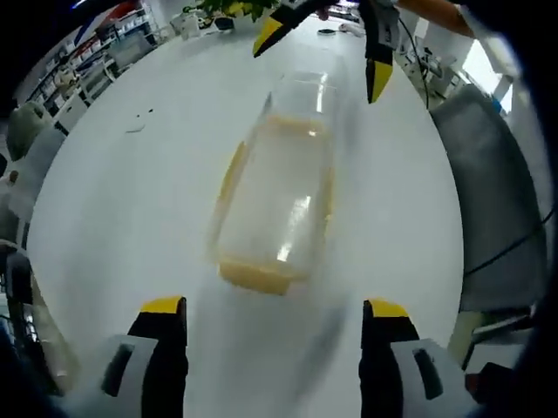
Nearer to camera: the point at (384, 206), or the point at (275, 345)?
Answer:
the point at (275, 345)
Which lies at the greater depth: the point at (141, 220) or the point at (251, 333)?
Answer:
the point at (141, 220)
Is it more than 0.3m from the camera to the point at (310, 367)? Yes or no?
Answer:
no
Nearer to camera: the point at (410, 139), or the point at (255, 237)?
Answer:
the point at (255, 237)
